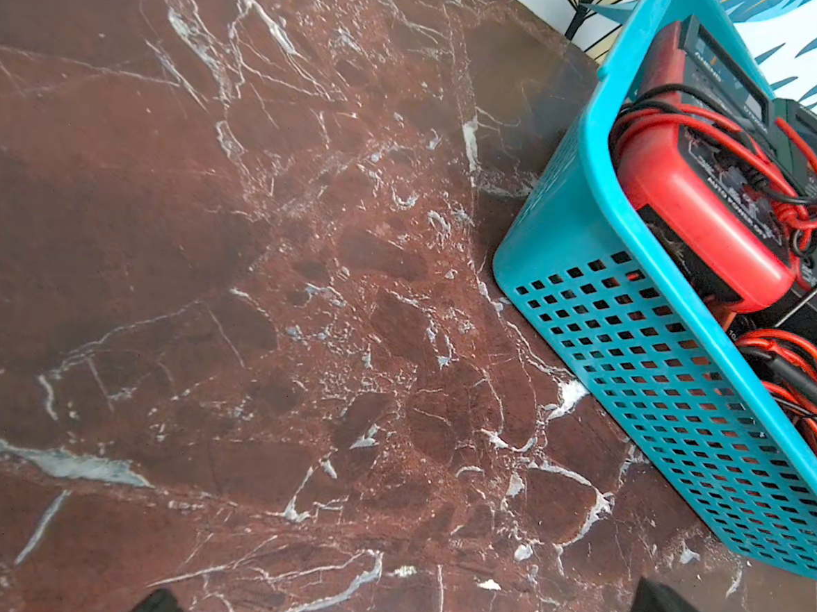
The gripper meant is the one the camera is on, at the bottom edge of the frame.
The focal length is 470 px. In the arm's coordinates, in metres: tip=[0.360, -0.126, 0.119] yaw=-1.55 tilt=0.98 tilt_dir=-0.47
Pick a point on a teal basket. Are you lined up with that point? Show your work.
Teal basket: pixel (584, 269)
Going straight down, the gripper lands at: (253, 569)
Offset right in the picture ≈ 0.122 m
Offset up in the picture ≈ 0.120 m
Picture right, in the arm's axes = (cos(yaw), sin(yaw)) = (cos(-1.55), sin(-1.55)) = (0.021, -1.000)
Picture up, in the arm's axes = (-sin(yaw), cos(yaw)) = (1.000, 0.021)
Move = offset right × picture right + offset up × picture up = 0.122 × (0.021, -1.000) + 0.120 × (1.000, 0.021) = (0.123, -0.119) m
Target = tip + move = (0.360, -0.126) + (0.123, -0.119) = (0.483, -0.245) m
Distance to move = √(0.123² + (-0.119)²) = 0.171 m
Lined up (within 0.02 m)? 0.171 ≥ 0.02, so no
